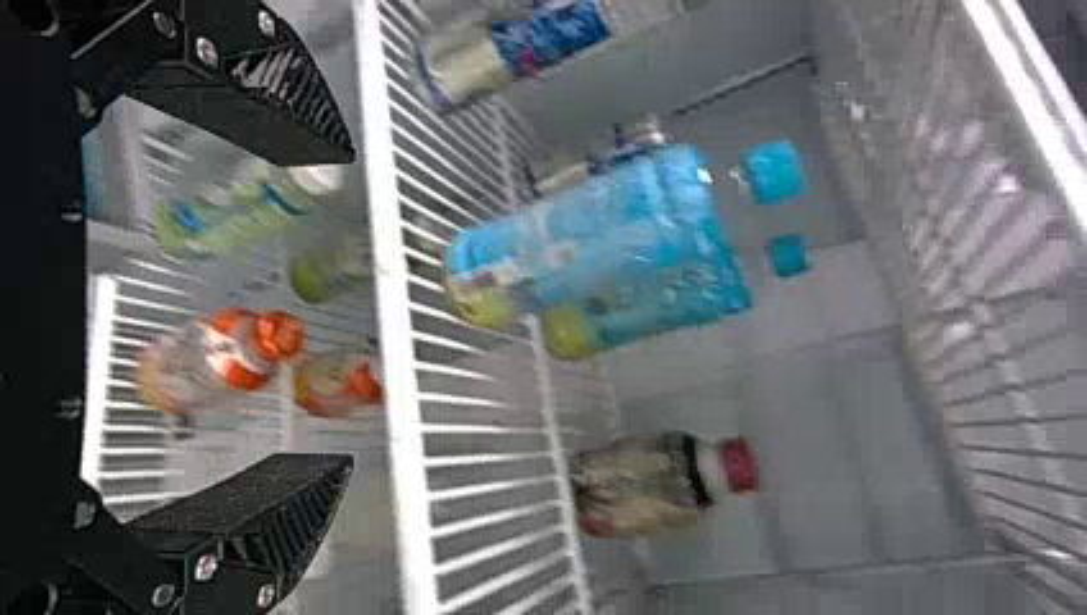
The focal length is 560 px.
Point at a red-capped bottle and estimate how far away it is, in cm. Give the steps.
Position in the image: (660, 485)
Opposite edges: (575, 497), (757, 467)
Apparent size = √((757 - 575)² + (497 - 467)²) = 184 px
Real size ≈ 12.8 cm
Depth = focal length × real size / apparent size = 560 × 12.8 / 184 = 39.0 cm
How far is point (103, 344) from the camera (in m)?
0.413
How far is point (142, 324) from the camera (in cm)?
45.0
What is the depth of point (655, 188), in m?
0.290
